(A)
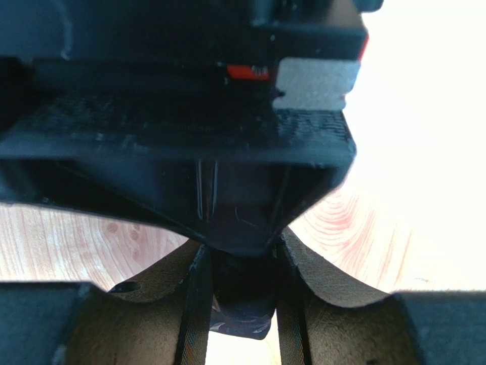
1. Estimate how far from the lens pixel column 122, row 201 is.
8.0 cm
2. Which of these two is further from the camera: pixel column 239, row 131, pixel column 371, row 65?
pixel column 371, row 65
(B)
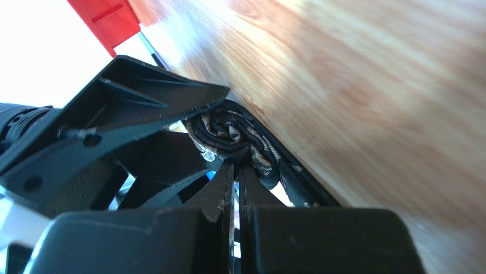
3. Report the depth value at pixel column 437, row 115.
4.1 cm
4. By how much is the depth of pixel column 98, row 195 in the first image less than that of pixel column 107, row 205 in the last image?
10.6 cm
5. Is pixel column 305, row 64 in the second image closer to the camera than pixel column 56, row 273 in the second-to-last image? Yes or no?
yes
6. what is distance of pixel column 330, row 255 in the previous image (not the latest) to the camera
18.4 cm
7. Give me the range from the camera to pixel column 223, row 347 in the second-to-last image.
20.1 cm
